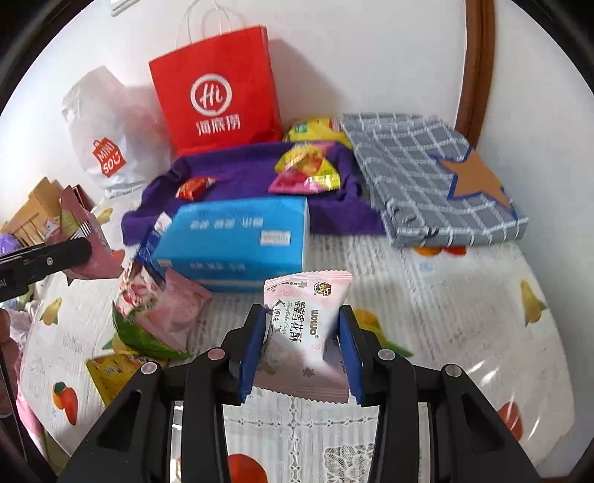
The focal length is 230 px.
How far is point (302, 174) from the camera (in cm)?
30.0
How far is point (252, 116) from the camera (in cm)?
35.5
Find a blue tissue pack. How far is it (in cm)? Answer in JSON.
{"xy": [238, 242], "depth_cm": 19.4}
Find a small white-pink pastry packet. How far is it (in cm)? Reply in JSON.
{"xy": [304, 320], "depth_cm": 10.6}
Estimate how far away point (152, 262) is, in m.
0.195
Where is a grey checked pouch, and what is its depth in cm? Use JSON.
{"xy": [438, 178], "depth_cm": 30.8}
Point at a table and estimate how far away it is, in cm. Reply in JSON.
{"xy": [464, 297], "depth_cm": 19.8}
